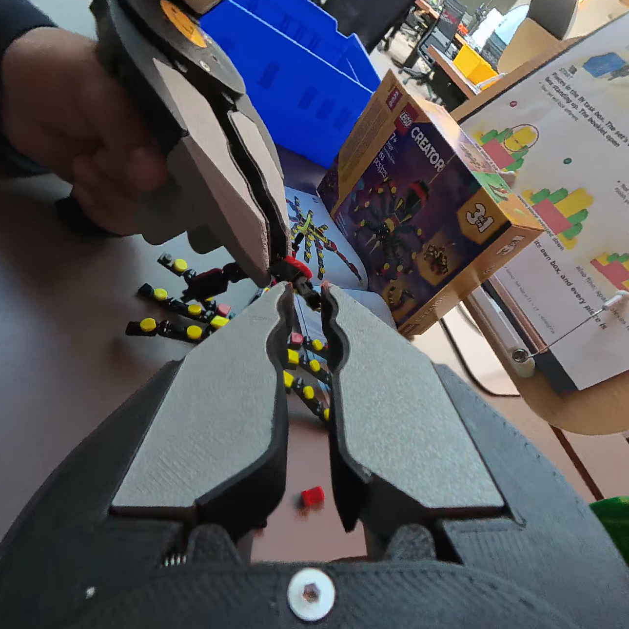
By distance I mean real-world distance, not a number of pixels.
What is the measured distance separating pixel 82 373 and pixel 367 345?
0.16m

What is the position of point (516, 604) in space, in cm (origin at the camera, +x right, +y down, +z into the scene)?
(2.5, 3.6, 4.8)

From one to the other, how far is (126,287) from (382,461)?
215mm

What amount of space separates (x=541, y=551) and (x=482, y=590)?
1.5cm

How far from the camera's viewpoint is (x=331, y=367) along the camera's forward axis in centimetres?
11.4

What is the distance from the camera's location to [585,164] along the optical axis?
0.35m

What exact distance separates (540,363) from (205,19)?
410 mm

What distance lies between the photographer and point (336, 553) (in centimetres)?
21.1

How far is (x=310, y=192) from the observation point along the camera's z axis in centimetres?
44.2

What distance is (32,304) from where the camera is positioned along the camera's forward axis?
202 mm

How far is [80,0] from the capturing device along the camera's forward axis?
414 millimetres

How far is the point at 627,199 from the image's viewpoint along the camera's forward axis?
331mm

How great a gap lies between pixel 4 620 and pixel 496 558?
0.220 ft

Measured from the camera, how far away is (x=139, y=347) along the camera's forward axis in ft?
0.72

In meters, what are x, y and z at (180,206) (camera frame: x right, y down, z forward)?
(-0.059, -0.047, 0.174)

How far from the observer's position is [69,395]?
18.6cm

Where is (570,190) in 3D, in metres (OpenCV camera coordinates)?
(0.226, -0.109, 0.353)
